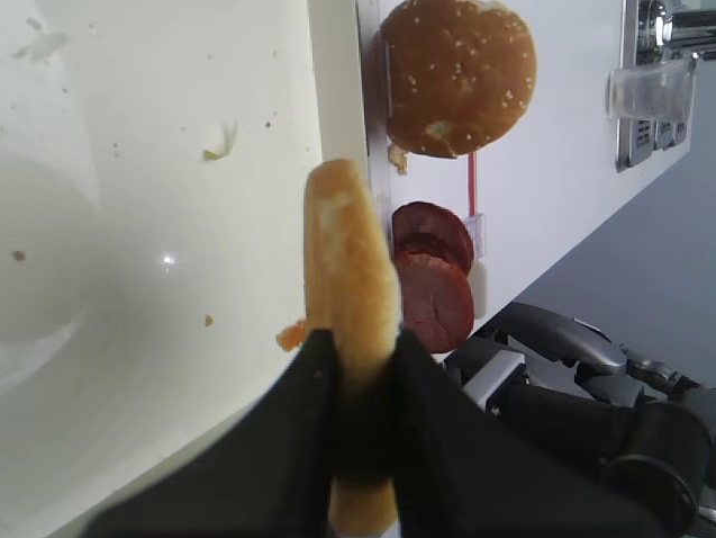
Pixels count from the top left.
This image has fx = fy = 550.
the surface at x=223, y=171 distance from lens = 0.234 meters
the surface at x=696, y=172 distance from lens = 1.088 meters
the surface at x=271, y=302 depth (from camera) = 0.264 meters
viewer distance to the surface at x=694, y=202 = 1.121 meters
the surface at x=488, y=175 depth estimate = 0.427 meters
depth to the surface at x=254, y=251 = 0.252 meters
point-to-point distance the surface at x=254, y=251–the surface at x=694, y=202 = 1.142 meters
